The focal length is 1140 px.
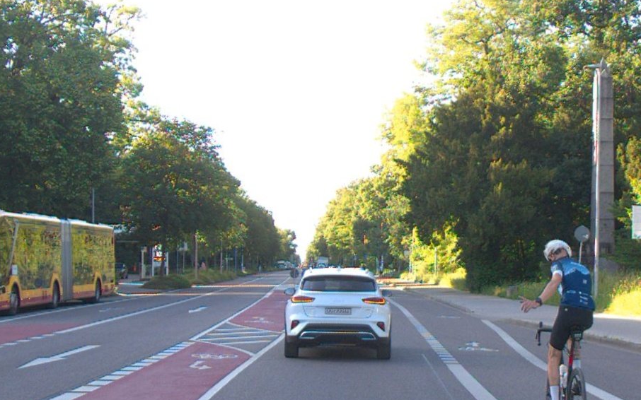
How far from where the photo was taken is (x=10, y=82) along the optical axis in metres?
55.3

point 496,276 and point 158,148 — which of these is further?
point 158,148

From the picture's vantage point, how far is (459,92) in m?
64.4

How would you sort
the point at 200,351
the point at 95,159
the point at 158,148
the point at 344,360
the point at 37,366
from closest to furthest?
the point at 37,366, the point at 344,360, the point at 200,351, the point at 95,159, the point at 158,148

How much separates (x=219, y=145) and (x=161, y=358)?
61.2m

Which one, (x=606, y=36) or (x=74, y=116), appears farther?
(x=606, y=36)

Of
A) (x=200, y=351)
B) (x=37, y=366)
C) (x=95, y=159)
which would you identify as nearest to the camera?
(x=37, y=366)

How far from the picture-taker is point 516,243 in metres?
69.9

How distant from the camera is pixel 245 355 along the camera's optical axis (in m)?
20.0

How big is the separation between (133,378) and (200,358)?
3562 millimetres

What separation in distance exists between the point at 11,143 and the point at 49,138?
5.73 ft

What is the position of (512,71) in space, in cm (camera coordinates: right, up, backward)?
(1091, 700, -6514)

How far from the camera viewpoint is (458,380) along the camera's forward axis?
627 inches

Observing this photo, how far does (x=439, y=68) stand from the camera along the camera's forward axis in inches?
2884

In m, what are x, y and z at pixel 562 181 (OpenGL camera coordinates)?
(13.15, 0.93, -61.85)

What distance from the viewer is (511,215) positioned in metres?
60.1

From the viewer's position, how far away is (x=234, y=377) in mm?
15897

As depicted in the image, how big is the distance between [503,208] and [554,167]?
5820 millimetres

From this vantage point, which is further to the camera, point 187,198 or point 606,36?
point 187,198

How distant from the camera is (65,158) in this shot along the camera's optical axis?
54.4 m

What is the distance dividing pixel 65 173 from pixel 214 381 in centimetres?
4066

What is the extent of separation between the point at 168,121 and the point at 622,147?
32.1 m

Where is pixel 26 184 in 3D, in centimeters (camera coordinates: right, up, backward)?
(-1429, 72, -5619)
